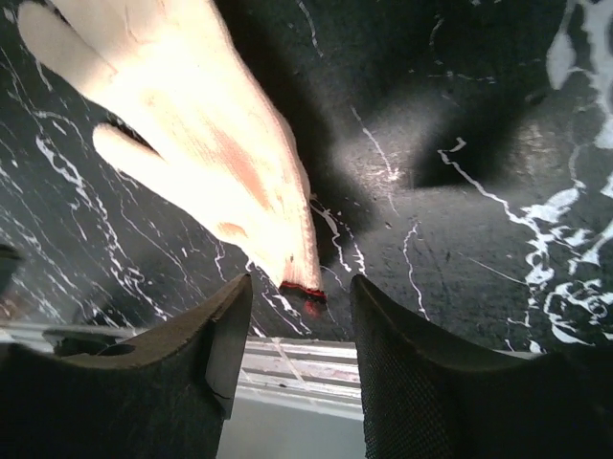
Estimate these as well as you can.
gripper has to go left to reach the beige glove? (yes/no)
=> yes
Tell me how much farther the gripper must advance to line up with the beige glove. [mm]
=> 89 millimeters.
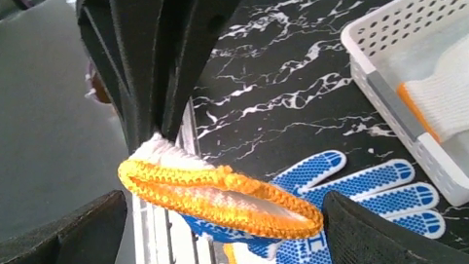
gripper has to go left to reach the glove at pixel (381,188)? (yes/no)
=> no
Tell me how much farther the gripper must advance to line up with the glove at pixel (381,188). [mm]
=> 146 millimeters.
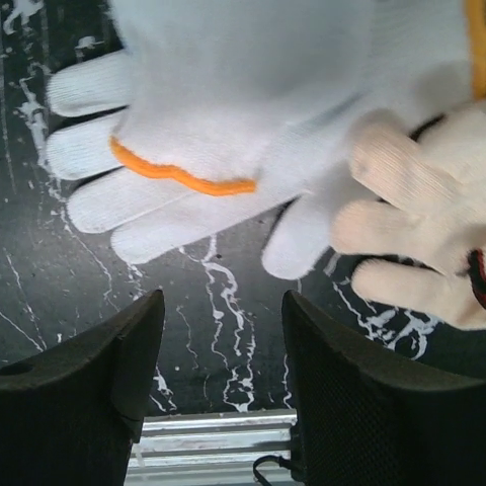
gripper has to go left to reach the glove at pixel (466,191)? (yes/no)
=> no
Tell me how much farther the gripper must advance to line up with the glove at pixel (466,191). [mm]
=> 78 millimeters.
